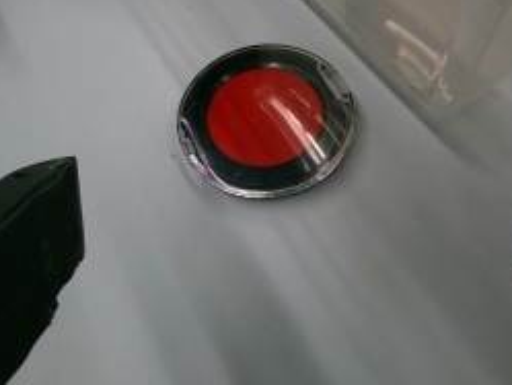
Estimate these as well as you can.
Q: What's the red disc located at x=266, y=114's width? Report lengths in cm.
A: 4.0 centimetres.
